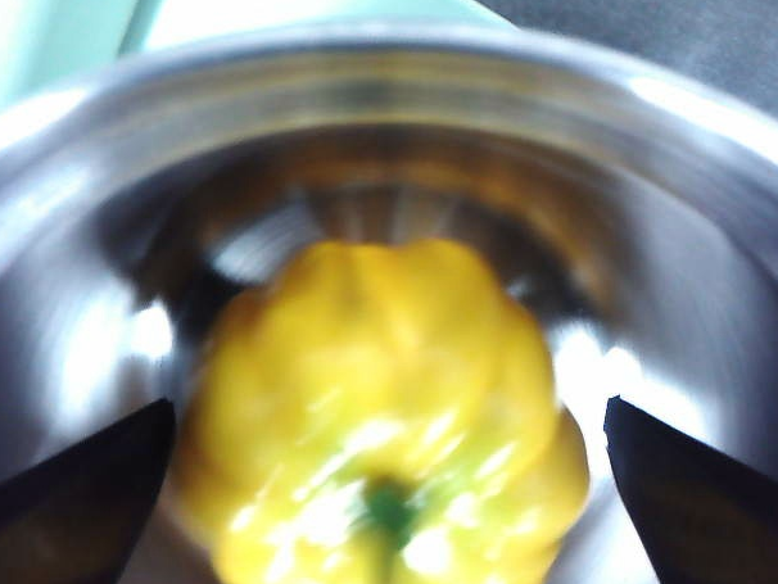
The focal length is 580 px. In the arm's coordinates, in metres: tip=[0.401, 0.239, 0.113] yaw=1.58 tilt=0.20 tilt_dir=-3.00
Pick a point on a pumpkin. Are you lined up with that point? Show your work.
Pumpkin: pixel (384, 453)
Going straight down, the gripper lands at: (392, 417)
Gap right in the image ≈ -0.001 m
Gap up in the image ≈ 0.006 m (measured parallel to the ground, though from here the point appears below the landing spot)
Image right, in the arm's axes = (cos(yaw), sin(yaw)) = (cos(1.58), sin(1.58)) = (-0.009, 1.000)
Image up, in the arm's axes = (-sin(yaw), cos(yaw)) = (-1.000, -0.009)
Move = gap right · image right + gap up · image up = -0.001 · (-0.009, 1.000) + 0.006 · (-1.000, -0.009) = (-0.006, -0.001) m
New position = tip + move = (0.401, 0.239) + (-0.006, -0.001) = (0.395, 0.238) m
Length of the move = √((-0.006)² + (-0.001)²) = 0.006 m
Lined up (within 0.02 m)? 0.006 < 0.02, so yes
